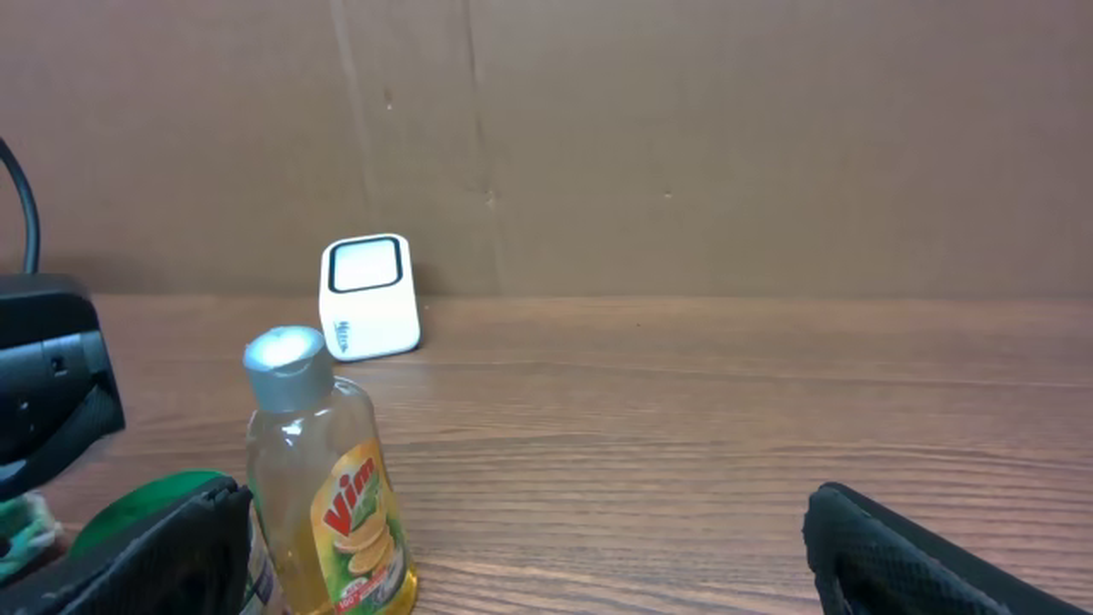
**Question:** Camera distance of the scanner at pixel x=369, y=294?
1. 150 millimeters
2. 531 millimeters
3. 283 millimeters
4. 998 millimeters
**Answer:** 2.

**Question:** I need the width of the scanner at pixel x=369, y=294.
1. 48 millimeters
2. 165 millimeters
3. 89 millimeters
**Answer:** 3.

